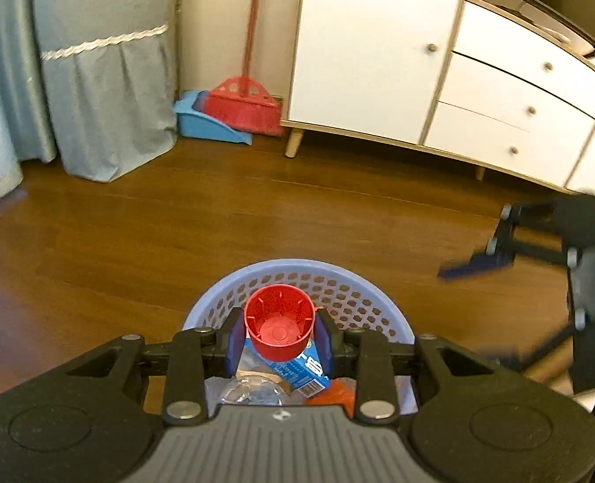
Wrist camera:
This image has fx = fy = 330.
The range from the camera to the basket at (347, 295) is 15.2 inches.
Measured from the camera, the red cup at (280, 328) is 6.6 inches away.
Out of point (37, 165) and point (521, 317), the one further from the camera is point (37, 165).
In this image, the depth of point (204, 324) is roughly 13.0 inches.
Measured from the camera, point (275, 223) is 29.6 inches away.
Looking through the camera, point (396, 187) is about 36.3 inches away.
The image puts point (311, 401) at a depth of 14.0 inches.
distance from the red cup at (280, 328) to the basket at (347, 295) is roughly 9.0 inches
